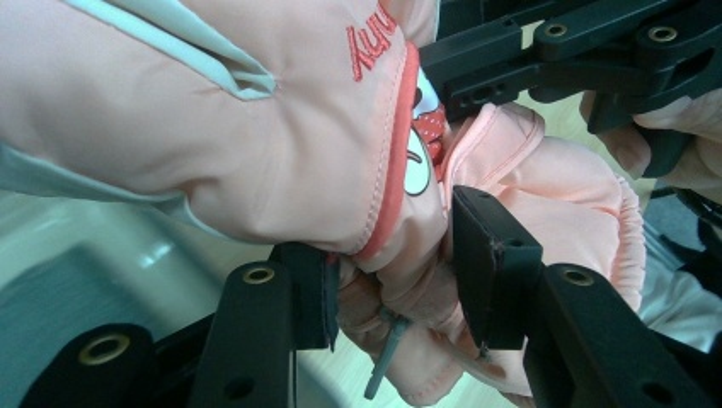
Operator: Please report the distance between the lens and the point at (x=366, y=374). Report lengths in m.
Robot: Looking through the camera, the point at (x=366, y=374) is about 0.259 metres away.
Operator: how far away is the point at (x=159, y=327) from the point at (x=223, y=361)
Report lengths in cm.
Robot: Measured point to point, the point at (x=223, y=361) and the point at (x=159, y=327) are 21.2 centimetres apart.
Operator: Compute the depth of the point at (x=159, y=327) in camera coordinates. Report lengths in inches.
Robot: The camera is separated from the point at (x=159, y=327) by 9.0 inches.
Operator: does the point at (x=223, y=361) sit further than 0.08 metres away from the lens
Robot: no
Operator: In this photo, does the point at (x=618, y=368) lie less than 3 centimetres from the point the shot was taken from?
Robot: no
